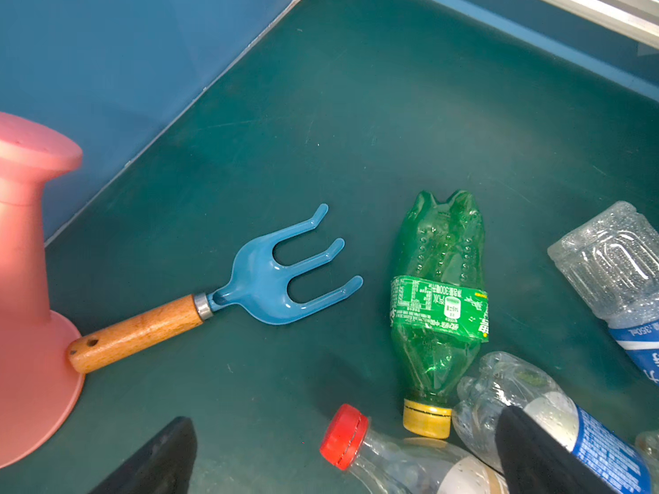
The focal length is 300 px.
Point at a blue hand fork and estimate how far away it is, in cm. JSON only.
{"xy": [256, 289], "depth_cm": 22.6}
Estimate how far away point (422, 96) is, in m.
0.32
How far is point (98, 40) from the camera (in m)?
0.24
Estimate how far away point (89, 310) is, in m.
0.22
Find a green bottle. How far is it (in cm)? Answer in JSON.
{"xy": [440, 304], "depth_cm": 20.1}
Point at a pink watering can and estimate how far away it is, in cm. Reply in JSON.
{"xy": [1, 384], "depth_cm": 15.2}
